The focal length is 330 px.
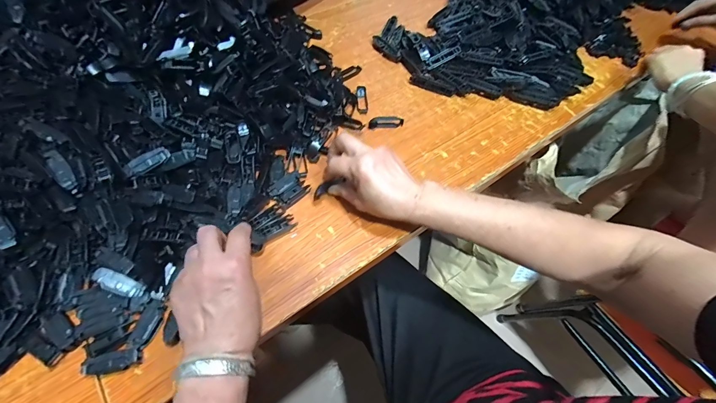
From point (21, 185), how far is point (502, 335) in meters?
1.034

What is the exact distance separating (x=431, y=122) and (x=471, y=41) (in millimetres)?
191

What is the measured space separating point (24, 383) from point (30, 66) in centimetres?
37.4

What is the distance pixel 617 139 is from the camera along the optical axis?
791mm

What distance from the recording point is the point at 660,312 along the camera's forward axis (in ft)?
0.915

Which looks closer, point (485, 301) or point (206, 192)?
point (206, 192)

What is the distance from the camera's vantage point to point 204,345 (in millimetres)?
276

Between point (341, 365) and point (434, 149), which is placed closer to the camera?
point (434, 149)

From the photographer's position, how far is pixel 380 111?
539 millimetres

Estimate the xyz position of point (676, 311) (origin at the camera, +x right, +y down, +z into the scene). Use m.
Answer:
(0.262, 0.090, 0.268)

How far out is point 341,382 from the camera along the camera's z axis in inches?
32.96

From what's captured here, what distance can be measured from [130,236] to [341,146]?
255mm

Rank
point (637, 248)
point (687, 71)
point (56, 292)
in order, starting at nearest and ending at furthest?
point (637, 248), point (56, 292), point (687, 71)

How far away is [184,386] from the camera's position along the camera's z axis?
0.860ft

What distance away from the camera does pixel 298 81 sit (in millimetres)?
501

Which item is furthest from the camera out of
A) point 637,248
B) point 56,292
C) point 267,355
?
point 267,355

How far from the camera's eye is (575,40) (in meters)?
0.646

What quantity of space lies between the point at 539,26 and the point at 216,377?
747 mm

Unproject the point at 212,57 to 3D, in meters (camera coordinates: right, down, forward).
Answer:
(-0.209, -0.206, 0.469)

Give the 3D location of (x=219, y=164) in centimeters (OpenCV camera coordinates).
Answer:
(-18.0, -4.8, 42.5)

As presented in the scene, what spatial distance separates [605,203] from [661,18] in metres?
0.424

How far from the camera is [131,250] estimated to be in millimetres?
349

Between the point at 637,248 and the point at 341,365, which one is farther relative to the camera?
the point at 341,365
